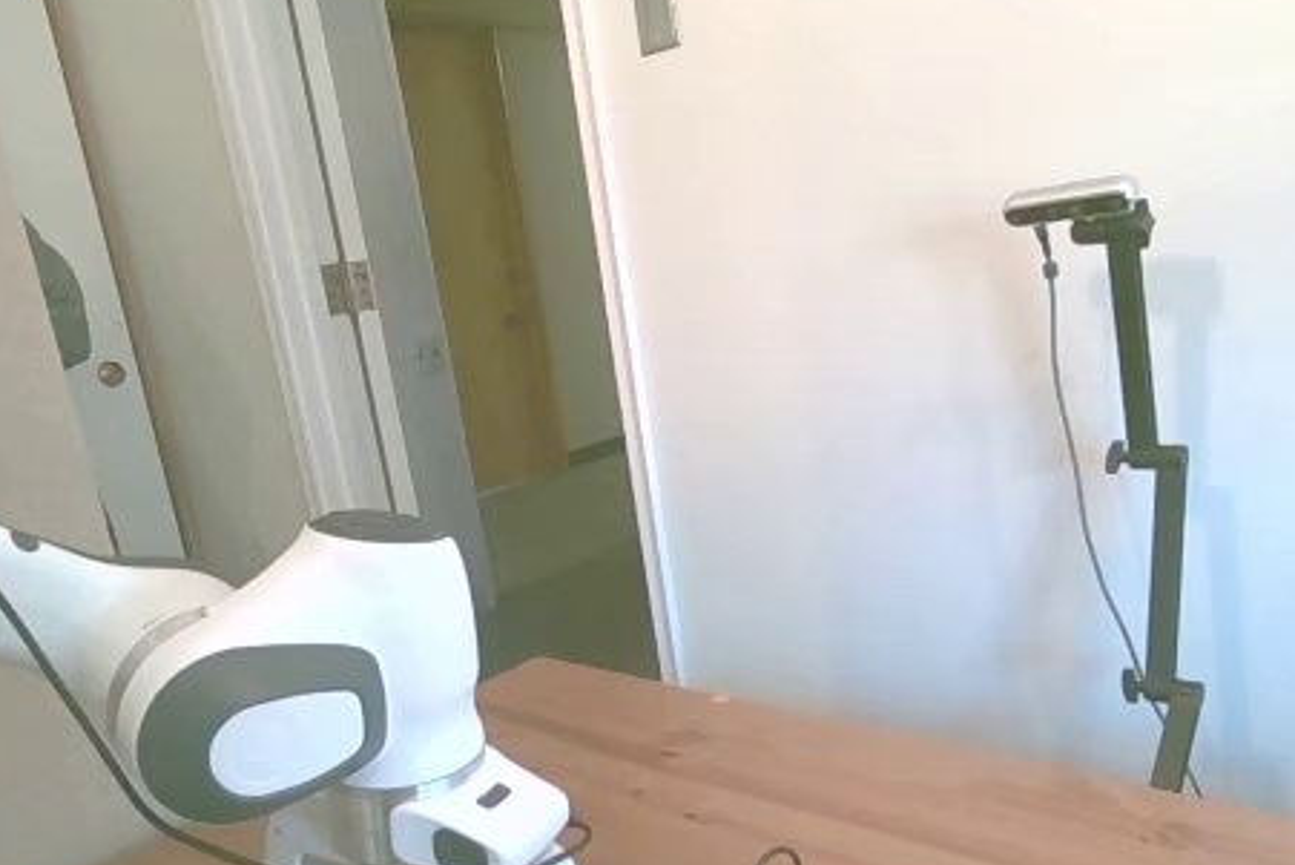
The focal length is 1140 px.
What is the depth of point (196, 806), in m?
0.501
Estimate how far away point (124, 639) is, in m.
0.535
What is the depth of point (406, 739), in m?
0.570
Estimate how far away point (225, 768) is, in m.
0.496
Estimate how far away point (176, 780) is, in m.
0.492
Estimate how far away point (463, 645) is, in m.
0.581
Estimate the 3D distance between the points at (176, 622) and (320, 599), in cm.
6.5
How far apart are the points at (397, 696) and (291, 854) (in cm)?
16.0
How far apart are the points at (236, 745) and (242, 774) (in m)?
0.014
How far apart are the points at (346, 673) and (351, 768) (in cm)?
4.9
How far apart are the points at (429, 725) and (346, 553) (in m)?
0.099
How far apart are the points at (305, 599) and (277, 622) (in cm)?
1.7
